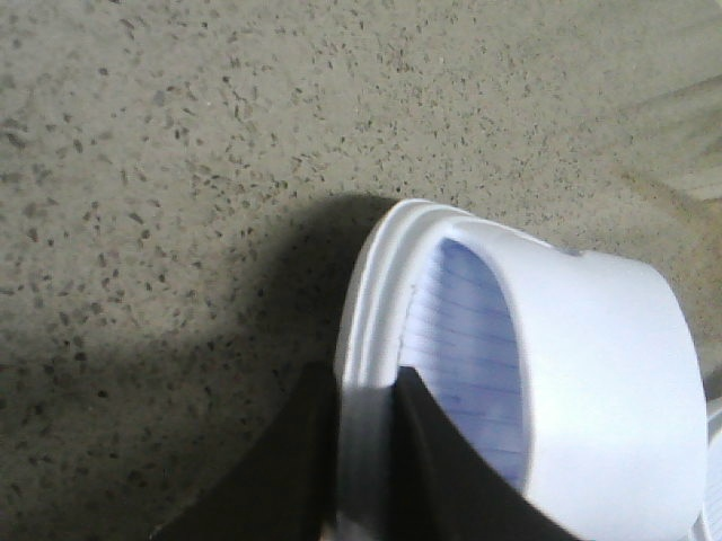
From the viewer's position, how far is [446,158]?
0.703 ft

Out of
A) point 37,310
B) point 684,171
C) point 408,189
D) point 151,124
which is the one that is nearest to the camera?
point 37,310

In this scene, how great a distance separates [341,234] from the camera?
6.69 inches

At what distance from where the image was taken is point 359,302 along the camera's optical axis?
0.402 feet

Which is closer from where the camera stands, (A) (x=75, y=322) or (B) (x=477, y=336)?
(A) (x=75, y=322)

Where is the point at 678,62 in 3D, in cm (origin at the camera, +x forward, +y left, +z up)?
(45.2, -25.5, 15.0)

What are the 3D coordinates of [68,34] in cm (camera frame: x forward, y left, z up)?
(12.5, 6.5, 4.8)

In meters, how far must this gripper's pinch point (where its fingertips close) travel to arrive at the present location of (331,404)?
0.018

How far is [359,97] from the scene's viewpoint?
0.186 meters

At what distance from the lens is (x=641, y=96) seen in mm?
377

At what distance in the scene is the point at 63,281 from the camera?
4.55 inches

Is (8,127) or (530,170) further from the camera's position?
(530,170)

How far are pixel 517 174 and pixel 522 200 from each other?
0.012 metres

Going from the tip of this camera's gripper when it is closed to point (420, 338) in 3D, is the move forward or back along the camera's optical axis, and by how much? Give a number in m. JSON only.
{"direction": "forward", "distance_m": 0.032}

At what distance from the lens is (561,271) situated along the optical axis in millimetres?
163

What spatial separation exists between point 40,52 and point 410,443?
11.0 centimetres

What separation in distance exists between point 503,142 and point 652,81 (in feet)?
0.732

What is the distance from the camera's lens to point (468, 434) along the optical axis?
0.500ft

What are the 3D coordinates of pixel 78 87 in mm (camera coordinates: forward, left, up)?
(124, 63, 36)

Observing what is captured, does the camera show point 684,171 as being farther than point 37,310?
Yes

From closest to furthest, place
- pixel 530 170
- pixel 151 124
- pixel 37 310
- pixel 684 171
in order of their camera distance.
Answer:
1. pixel 37 310
2. pixel 151 124
3. pixel 530 170
4. pixel 684 171

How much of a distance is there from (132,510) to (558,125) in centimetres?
25.3

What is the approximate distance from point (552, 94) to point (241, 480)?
0.266 m

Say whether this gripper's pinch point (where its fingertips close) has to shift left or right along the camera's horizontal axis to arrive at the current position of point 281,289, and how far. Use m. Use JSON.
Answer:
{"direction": "left", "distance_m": 0.022}

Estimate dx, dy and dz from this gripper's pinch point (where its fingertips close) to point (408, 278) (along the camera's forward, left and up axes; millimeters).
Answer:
(14, -11, 26)

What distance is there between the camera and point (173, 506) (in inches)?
4.84

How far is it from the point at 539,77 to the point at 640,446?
18.8 cm
